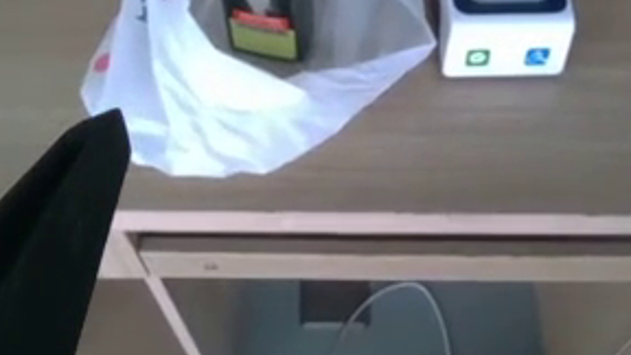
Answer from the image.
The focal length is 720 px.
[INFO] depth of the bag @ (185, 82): 44 centimeters
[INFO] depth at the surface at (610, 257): 56 centimeters
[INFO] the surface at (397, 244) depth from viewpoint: 57 centimeters
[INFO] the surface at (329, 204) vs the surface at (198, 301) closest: the surface at (329, 204)
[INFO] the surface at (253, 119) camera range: 45 centimeters
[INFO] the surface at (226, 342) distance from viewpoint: 104 centimeters
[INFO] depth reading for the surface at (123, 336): 107 centimeters
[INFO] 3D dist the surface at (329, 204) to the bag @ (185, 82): 13 centimeters
